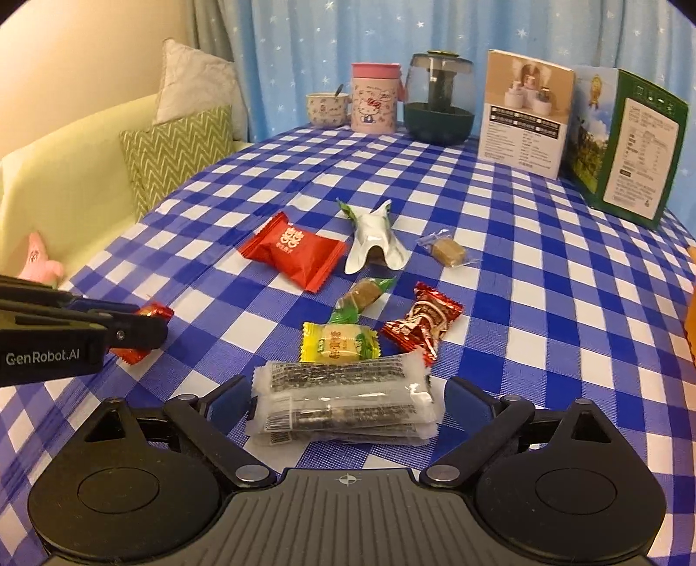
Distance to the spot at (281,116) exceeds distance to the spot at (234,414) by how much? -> roughly 963 millimetres
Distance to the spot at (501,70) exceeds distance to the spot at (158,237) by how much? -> roughly 54 millimetres
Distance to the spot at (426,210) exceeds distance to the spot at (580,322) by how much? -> roughly 110 millimetres
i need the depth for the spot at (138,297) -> roughly 223 millimetres
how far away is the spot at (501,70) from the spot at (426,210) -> roughly 286 millimetres
